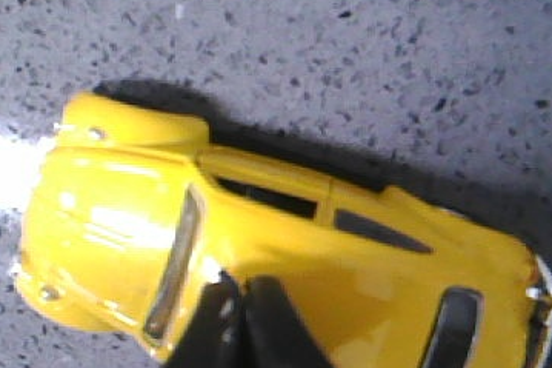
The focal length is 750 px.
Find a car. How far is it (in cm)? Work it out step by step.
Position in the image: (432, 310)
Edges: (36, 188), (541, 366)
Size in pixels = √((541 - 36)² + (366 - 188)²) = 535 px
Real size ≈ 10.4 cm
Distance = focal length × real size / size in pixels = 750 × 10.4 / 535 = 14.6 cm
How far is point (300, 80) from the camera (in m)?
0.165
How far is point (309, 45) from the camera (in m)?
0.164
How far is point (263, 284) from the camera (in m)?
0.113
